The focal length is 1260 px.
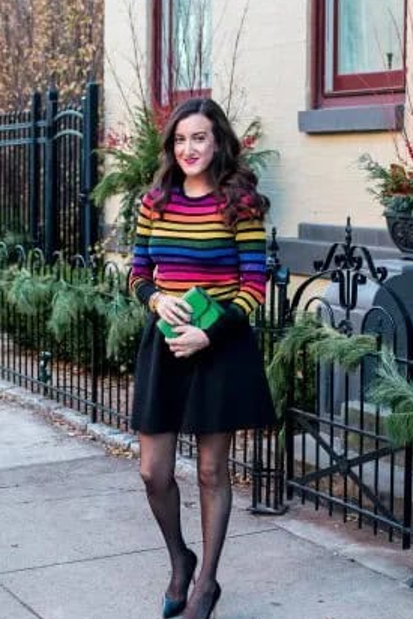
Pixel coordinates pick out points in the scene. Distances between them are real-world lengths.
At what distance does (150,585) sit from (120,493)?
1.49 m

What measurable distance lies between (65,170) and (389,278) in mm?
4603

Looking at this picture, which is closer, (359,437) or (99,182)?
(359,437)

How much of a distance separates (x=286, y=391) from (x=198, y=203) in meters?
1.72

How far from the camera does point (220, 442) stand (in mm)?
4710

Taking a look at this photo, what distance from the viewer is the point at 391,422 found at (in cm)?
519

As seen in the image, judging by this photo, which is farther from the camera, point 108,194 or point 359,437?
point 108,194

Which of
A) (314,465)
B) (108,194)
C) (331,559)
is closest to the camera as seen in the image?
(331,559)

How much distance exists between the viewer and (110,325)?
8002 millimetres

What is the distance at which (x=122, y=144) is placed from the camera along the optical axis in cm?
1078

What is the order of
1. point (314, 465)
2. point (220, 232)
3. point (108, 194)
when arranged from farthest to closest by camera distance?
point (108, 194) → point (314, 465) → point (220, 232)

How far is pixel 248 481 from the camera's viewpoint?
6.81 metres

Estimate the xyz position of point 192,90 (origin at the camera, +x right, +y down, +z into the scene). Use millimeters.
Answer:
(-110, -1791, 10266)

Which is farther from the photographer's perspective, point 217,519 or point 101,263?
point 101,263

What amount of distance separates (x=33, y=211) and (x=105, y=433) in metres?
4.12

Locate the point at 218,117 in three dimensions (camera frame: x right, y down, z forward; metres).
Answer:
(0.05, -0.73, 4.75)

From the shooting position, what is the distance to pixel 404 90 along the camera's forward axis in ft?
27.1

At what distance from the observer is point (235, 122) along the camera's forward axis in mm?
9915

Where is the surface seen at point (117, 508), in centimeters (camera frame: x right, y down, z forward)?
(-45, 101, 641)

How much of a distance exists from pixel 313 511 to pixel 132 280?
1920 millimetres

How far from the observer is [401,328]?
23.9ft

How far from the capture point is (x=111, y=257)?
11.4m

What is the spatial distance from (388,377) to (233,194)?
117 cm
